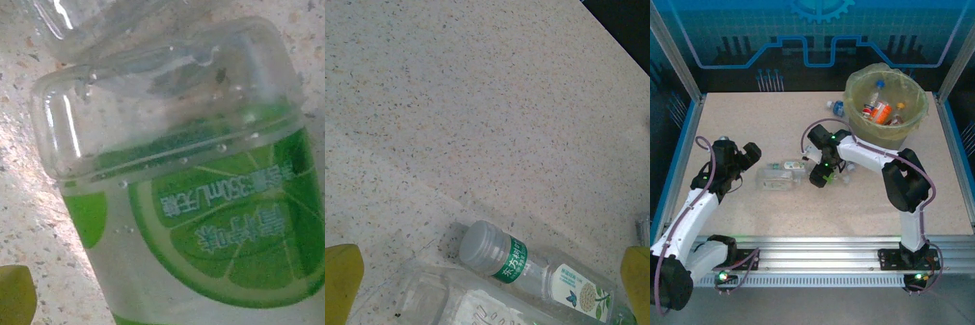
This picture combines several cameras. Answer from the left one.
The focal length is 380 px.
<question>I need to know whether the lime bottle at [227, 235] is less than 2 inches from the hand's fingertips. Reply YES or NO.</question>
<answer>YES</answer>
